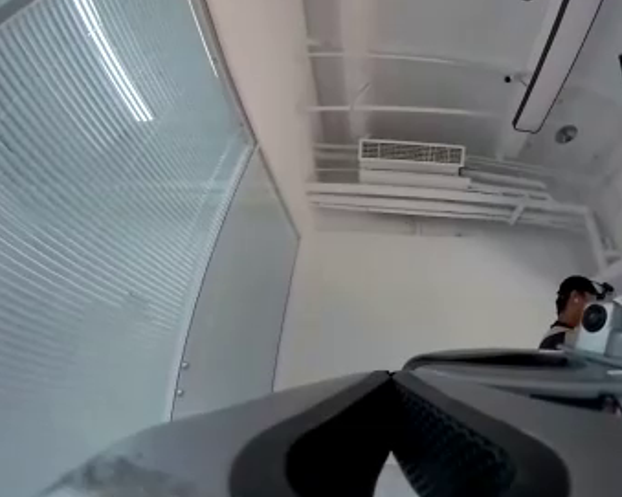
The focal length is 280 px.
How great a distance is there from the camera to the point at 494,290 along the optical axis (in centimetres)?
232.0

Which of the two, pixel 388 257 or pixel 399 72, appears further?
pixel 388 257

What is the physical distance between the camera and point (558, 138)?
173.0 centimetres

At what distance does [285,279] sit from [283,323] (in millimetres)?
394

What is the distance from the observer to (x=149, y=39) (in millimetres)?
737

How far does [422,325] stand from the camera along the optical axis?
7.608ft

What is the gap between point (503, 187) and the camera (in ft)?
6.97

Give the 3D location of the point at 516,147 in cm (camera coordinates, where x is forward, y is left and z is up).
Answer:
(192.5, -180.5, 90.8)

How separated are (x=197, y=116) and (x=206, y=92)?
119mm

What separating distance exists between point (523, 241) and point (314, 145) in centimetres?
243.2

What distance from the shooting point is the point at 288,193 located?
6.932 feet

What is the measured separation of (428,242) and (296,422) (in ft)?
9.08

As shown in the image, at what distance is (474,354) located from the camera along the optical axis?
12.8 centimetres

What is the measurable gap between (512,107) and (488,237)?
139.2 centimetres

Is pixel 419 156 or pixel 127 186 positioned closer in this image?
pixel 127 186

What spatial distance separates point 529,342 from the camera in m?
2.08

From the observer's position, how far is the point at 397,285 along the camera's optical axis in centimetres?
248.1

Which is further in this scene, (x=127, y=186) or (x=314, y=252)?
(x=314, y=252)

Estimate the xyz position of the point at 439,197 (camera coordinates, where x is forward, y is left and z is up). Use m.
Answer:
(2.189, -1.103, 0.446)

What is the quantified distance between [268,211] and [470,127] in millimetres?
1771

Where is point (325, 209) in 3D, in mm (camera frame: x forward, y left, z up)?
(2836, -144, 395)
